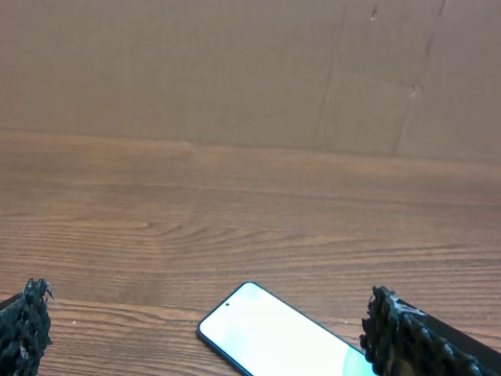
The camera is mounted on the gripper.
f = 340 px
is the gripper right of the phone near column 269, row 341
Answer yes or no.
no
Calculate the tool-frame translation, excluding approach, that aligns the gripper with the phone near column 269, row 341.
4.6 centimeters right, 15.4 centimeters down.
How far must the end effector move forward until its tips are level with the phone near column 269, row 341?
11.6 centimeters forward.
